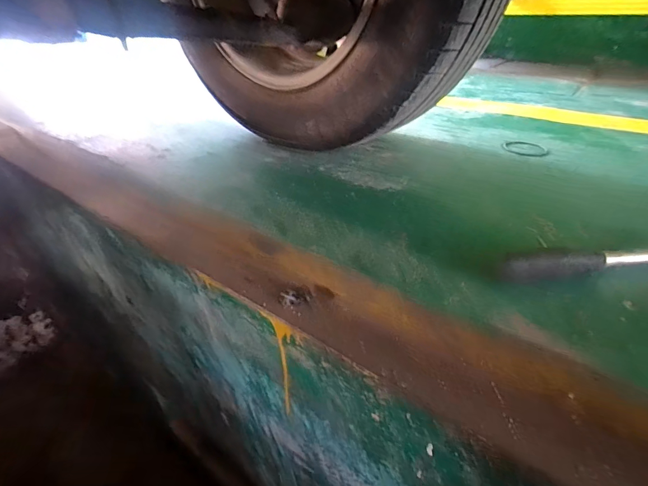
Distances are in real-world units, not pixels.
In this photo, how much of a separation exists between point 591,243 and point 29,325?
7.681 ft

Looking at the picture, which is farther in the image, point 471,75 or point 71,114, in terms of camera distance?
point 71,114

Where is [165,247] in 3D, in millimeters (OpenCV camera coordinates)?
(-234, 7, 561)

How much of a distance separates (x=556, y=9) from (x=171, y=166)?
1175mm

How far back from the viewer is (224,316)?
0.504 meters

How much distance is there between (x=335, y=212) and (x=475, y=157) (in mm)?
296

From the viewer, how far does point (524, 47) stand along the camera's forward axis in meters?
1.463

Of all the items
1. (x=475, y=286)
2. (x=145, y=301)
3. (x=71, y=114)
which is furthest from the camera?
(x=71, y=114)

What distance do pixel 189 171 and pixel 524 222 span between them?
0.512 metres

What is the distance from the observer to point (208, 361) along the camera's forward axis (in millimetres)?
657

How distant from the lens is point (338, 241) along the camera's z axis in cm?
42.5

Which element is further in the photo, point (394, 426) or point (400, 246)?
point (400, 246)

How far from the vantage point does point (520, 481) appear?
10.85 inches

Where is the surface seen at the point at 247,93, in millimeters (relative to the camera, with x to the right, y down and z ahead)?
(-135, -266, 660)

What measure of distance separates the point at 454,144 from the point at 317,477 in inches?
24.22

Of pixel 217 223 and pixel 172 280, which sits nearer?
pixel 217 223

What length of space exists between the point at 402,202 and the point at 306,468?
44.3 cm

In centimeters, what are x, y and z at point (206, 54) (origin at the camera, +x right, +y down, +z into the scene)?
(-19.7, -32.0, 63.4)

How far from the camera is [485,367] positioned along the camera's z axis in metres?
0.321

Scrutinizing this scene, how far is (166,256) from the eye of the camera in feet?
1.843

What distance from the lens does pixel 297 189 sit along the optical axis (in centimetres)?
53.8

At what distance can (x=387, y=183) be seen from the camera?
533mm

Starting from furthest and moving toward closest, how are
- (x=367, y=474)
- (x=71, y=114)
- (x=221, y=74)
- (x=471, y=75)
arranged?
1. (x=71, y=114)
2. (x=471, y=75)
3. (x=221, y=74)
4. (x=367, y=474)
